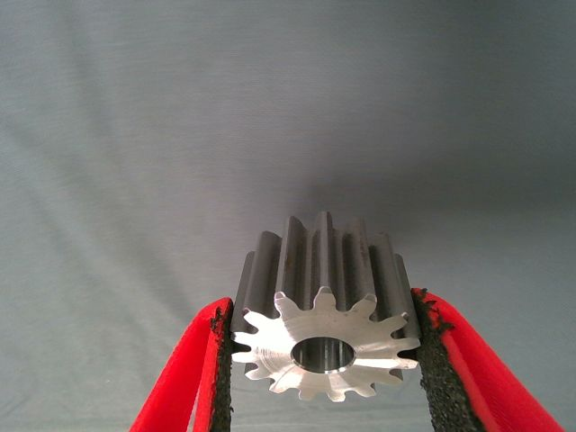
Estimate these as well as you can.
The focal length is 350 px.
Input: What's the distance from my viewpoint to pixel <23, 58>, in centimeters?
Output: 10.2 cm.
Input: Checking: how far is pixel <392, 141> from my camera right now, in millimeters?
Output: 124 mm.
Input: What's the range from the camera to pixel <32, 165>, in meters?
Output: 0.122 m.
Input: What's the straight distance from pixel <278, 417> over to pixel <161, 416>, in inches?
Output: 8.4 in.
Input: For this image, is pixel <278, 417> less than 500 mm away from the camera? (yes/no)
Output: Yes.
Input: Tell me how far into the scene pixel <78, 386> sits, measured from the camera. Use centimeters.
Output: 20.4 cm.
